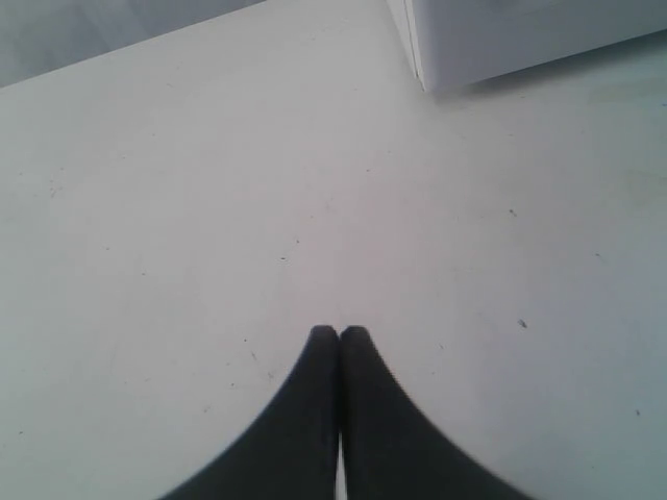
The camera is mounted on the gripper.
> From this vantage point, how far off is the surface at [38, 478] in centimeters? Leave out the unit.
27.3
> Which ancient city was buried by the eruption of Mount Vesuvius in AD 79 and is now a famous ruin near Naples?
It was Pompeii.
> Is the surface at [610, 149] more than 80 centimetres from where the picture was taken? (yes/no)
No
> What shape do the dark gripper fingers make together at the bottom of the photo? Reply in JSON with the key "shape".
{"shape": "triangle"}
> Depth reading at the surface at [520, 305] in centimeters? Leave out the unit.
27.6
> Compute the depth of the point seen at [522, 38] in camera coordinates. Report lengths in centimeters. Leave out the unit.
39.4
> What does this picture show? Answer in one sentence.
A pale, flat surface with small dark marks scattered over it, with dark gripper fingers at the bottom and part of a grey, flat-sided object at the top right.
